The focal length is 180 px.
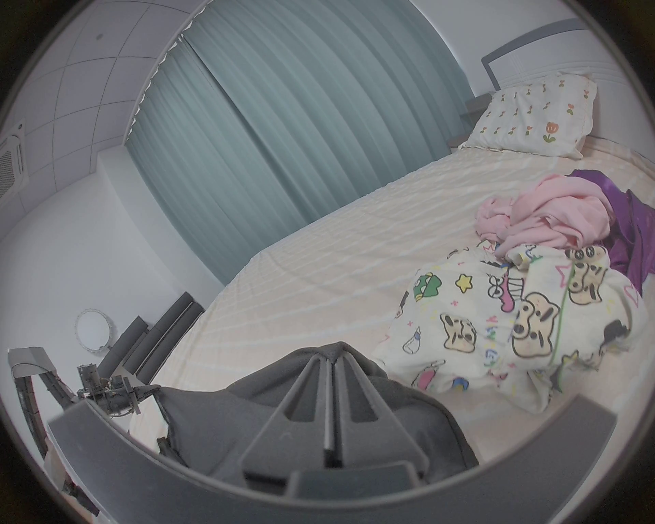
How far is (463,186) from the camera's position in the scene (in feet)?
1.339

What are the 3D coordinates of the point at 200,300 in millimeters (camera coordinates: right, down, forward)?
(-1709, 514, 2052)

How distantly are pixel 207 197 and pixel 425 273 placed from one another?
209.2cm

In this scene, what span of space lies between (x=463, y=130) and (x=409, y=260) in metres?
1.420

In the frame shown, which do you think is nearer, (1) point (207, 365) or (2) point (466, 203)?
(2) point (466, 203)

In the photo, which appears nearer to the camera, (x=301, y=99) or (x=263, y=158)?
(x=301, y=99)

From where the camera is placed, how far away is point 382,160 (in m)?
1.171

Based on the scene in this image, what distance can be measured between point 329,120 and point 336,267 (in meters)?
1.210

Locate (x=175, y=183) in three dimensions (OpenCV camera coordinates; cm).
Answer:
(-172.6, -89.9, 152.3)

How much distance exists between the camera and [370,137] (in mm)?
1101

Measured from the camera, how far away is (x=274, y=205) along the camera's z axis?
154.5 centimetres

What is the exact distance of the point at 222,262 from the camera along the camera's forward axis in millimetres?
2137

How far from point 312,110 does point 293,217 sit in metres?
0.903

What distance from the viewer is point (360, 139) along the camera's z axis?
3.677ft

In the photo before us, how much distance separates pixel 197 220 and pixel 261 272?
1612mm

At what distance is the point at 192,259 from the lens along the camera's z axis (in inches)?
81.27

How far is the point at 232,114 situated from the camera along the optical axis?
1.089m

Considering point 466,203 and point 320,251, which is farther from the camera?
point 320,251

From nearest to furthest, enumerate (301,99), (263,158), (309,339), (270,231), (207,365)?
1. (309,339)
2. (207,365)
3. (301,99)
4. (263,158)
5. (270,231)

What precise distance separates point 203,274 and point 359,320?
2.606 m

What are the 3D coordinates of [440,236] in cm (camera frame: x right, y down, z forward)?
(23.4, -5.3, 32.7)

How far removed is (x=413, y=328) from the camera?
203mm

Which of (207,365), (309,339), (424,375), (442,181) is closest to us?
(424,375)
